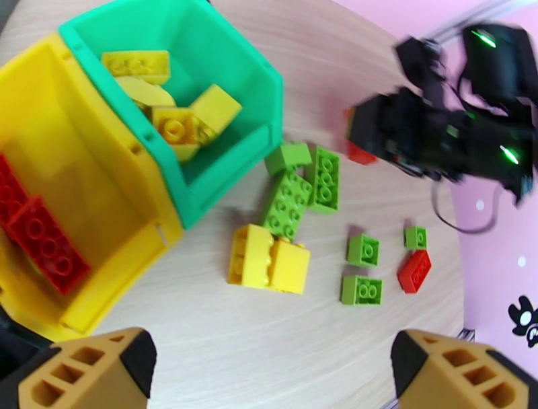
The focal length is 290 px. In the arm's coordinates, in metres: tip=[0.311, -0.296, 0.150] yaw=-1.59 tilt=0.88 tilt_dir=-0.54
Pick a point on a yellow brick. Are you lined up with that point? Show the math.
Yellow brick: pixel (215, 108)
Going straight down, the gripper lands at: (182, 308)
Gap right in the picture ≈ 0.006 m
Gap up in the picture ≈ 0.158 m
Picture right, in the arm's axes = (cos(yaw), sin(yaw)) = (cos(-1.59), sin(-1.59)) = (-0.019, -1.000)
Picture up, in the arm's axes = (-sin(yaw), cos(yaw)) = (1.000, -0.019)
Move = gap right × picture right + gap up × picture up = 0.006 × (-0.019, -1.000) + 0.158 × (1.000, -0.019) = (0.158, -0.009) m
New position = tip + move = (0.311, -0.296) + (0.158, -0.009) = (0.469, -0.305) m
Length of the move = √(0.158² + (-0.009)²) = 0.158 m
Lined up (within 0.02 m)? 0.158 ≥ 0.02, so no
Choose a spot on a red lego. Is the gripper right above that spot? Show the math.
Red lego: pixel (411, 276)
Going straight down, the gripper lands at: (182, 308)
Gap right in the picture ≈ 0.291 m
Gap up in the picture ≈ 0.023 m
Picture right, in the arm's axes = (cos(yaw), sin(yaw)) = (cos(-1.59), sin(-1.59)) = (-0.019, -1.000)
Picture up, in the arm's axes = (-sin(yaw), cos(yaw)) = (1.000, -0.019)
Move = gap right × picture right + gap up × picture up = 0.291 × (-0.019, -1.000) + 0.023 × (1.000, -0.019) = (0.017, -0.291) m
New position = tip + move = (0.311, -0.296) + (0.017, -0.291) = (0.328, -0.587) m
Length of the move = √(0.017² + (-0.291)²) = 0.291 m
Lined up (within 0.02 m)? 0.291 ≥ 0.02, so no
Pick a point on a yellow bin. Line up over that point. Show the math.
Yellow bin: pixel (71, 152)
Going straight down, the gripper lands at: (182, 308)
Gap right in the picture ≈ -0.107 m
Gap up in the picture ≈ 0.113 m
Picture right, in the arm's axes = (cos(yaw), sin(yaw)) = (cos(-1.59), sin(-1.59)) = (-0.019, -1.000)
Picture up, in the arm's axes = (-sin(yaw), cos(yaw)) = (1.000, -0.019)
Move = gap right × picture right + gap up × picture up = -0.107 × (-0.019, -1.000) + 0.113 × (1.000, -0.019) = (0.115, 0.105) m
New position = tip + move = (0.311, -0.296) + (0.115, 0.105) = (0.426, -0.191) m
Length of the move = √(0.115² + 0.105²) = 0.156 m
Lined up already (within 0.02 m)? 0.156 ≥ 0.02, so no
